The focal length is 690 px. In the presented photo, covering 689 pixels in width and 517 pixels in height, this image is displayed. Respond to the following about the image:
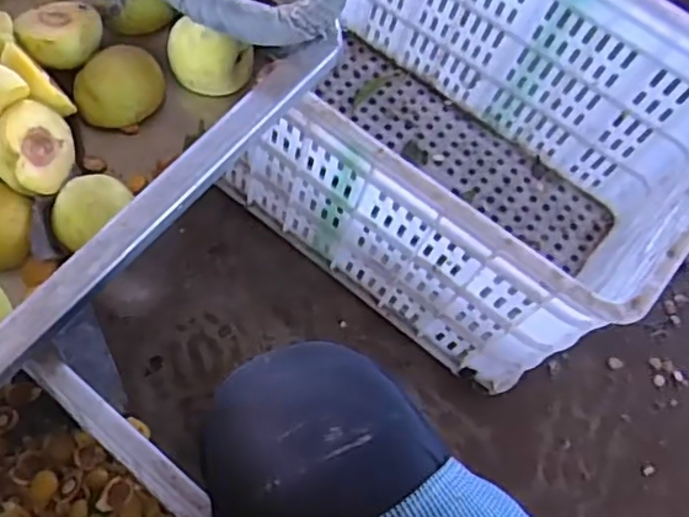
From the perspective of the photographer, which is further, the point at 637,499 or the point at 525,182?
the point at 525,182

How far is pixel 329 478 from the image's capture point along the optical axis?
0.324 m

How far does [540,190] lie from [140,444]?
0.724 m

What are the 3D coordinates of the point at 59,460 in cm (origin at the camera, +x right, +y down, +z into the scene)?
(-30.3, 21.6, 67.9)

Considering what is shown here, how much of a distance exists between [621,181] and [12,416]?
0.843m

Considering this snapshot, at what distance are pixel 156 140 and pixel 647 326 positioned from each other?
2.529 feet

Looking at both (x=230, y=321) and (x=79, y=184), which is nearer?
(x=79, y=184)

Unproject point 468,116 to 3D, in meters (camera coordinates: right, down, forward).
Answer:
(0.172, -0.205, 1.079)

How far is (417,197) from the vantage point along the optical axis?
0.681 meters

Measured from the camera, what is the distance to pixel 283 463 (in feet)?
1.057

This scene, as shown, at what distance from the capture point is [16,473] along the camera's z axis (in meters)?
0.647

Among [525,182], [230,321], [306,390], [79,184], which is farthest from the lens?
[525,182]

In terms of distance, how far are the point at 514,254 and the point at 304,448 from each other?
0.384m

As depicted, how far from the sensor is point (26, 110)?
0.402 metres

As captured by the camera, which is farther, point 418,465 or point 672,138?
point 672,138

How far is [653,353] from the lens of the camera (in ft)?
3.239

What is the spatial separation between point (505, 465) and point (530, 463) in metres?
0.035

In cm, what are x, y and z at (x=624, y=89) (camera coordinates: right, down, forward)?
(32.6, -19.9, 92.0)

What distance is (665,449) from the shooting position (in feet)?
3.073

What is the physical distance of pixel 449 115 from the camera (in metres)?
1.068

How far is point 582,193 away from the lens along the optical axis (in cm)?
106.7

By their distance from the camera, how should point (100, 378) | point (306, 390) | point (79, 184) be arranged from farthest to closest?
point (100, 378) > point (79, 184) > point (306, 390)

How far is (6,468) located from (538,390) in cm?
64.5
